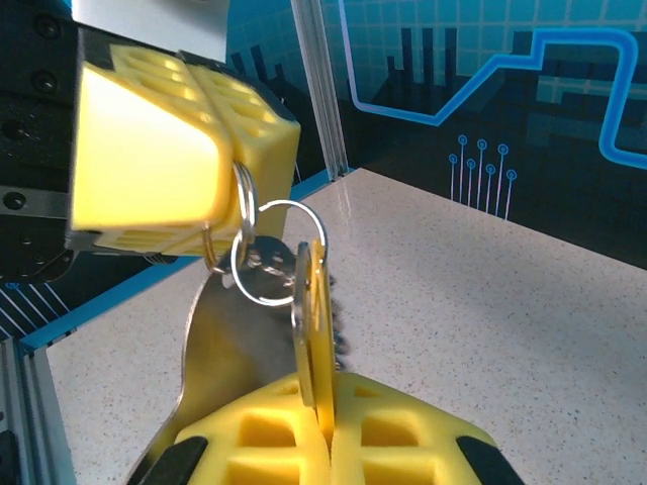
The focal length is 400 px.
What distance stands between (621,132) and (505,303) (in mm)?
252

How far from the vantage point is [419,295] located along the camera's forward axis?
1.883 feet

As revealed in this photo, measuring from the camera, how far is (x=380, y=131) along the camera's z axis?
811 mm

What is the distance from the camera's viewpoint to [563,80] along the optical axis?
1.642 ft

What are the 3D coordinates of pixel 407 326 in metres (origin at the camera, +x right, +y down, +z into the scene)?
(0.112, 0.108, 0.533)

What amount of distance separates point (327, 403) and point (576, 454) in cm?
42.3

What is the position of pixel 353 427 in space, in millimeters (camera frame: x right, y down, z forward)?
(5, 31, 67)

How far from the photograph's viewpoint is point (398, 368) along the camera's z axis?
0.485 m

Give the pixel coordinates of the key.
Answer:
(311, 303)

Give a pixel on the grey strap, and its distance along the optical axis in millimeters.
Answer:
(217, 354), 90 millimeters

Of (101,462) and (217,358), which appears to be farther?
(101,462)

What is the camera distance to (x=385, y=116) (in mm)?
778

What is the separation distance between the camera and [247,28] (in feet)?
2.382

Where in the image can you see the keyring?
(265, 265)

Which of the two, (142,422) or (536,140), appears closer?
(142,422)

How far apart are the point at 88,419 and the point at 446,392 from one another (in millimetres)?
454

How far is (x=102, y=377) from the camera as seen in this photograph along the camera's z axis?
22.13 inches

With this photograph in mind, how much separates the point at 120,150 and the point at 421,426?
7.6 cm

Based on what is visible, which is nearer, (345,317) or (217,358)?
(217,358)

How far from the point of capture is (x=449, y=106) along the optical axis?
2.142ft
